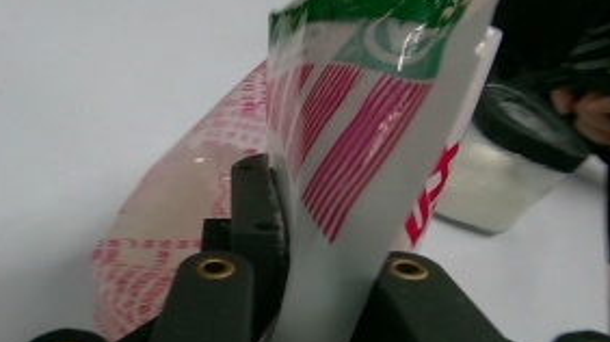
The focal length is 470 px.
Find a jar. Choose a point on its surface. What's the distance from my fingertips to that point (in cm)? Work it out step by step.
Where the fingertips would meet: at (280, 195), depth ≈ 11.4 cm
Jar: at (522, 148), depth ≈ 27.9 cm
Forward = object depth − fingertip depth = 27.9 − 11.4 = 16.5 cm
Right of the fingertips ≈ 15.9 cm
Down from the fingertips ≈ -1.7 cm
Straight-line distance = √(forward² + right² + down²) = √(16.5² + 15.9² + (-1.7)²) = 23.0 cm
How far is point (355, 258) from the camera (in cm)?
7.3
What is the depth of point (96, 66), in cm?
31.2
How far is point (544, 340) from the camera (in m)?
0.279
